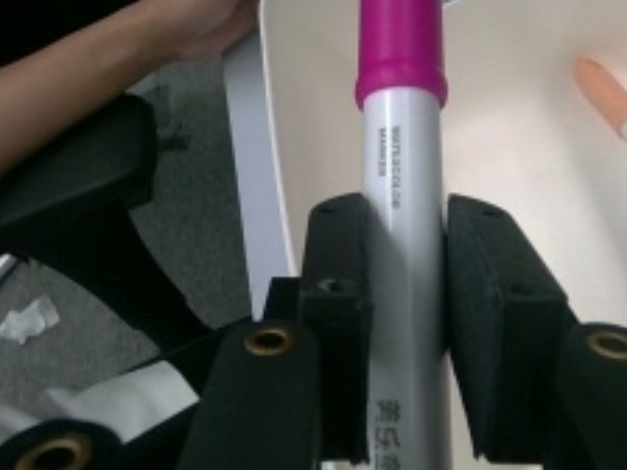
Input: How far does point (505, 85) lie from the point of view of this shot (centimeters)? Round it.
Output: 32
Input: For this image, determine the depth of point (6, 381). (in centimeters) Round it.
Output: 132
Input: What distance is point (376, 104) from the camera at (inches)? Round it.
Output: 5
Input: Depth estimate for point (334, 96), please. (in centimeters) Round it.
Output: 28
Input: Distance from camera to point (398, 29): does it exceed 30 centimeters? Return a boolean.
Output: False
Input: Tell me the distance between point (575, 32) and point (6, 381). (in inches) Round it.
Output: 53
